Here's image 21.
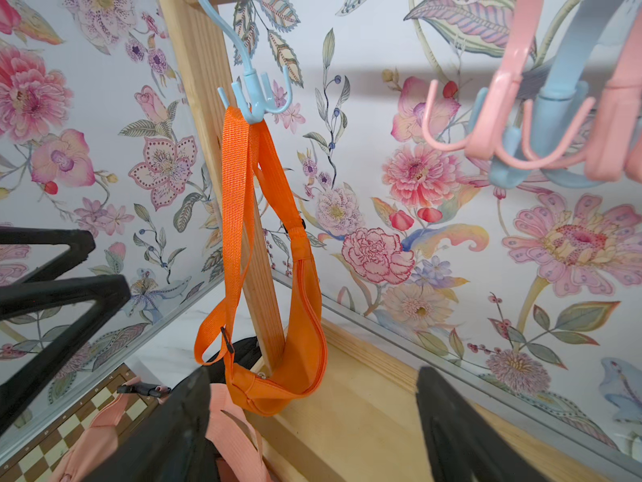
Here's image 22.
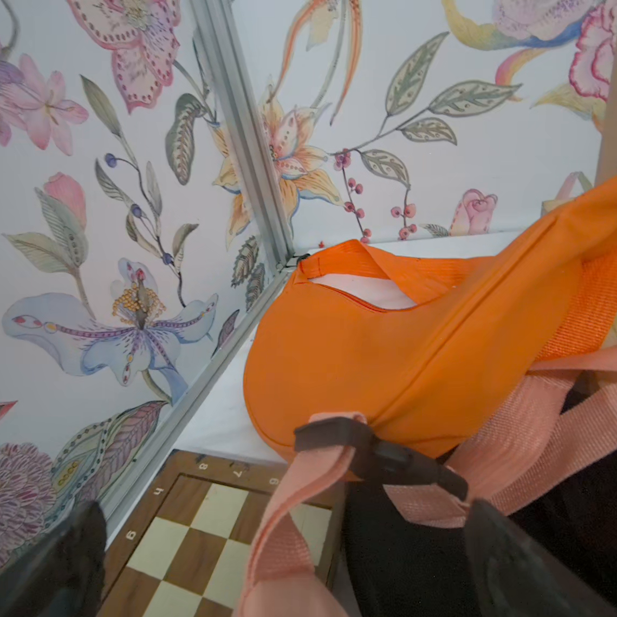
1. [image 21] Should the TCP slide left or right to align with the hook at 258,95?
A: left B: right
A
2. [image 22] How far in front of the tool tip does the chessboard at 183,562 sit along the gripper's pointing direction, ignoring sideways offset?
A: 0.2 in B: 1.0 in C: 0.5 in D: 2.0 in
D
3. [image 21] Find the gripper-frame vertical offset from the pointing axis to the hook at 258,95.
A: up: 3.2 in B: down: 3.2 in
A
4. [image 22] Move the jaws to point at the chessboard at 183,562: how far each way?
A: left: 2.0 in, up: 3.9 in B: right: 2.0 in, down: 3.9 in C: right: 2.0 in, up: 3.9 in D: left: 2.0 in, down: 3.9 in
D
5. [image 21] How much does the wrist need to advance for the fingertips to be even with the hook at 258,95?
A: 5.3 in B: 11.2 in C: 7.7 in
C
